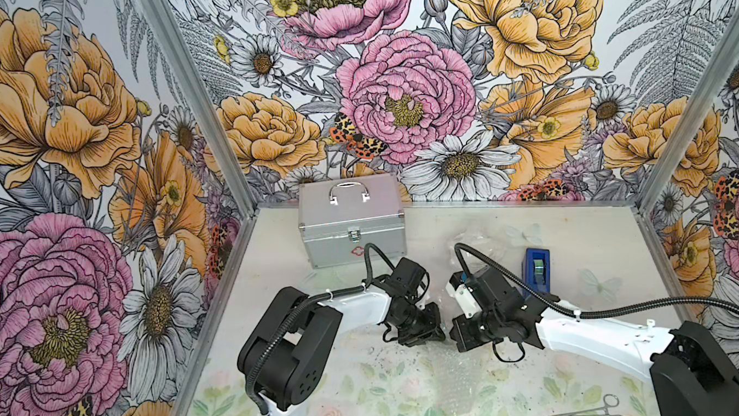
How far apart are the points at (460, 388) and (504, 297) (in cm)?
22.5
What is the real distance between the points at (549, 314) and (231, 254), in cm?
93.5
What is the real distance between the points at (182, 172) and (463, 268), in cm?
68.3
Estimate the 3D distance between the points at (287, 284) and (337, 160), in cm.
36.5
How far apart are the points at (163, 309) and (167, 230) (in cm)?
16.8
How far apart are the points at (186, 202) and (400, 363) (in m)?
0.618
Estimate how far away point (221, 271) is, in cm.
112.9
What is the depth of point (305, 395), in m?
0.535
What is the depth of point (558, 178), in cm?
121.0
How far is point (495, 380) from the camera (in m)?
0.898
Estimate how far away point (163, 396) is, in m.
0.877
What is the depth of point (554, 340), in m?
0.607
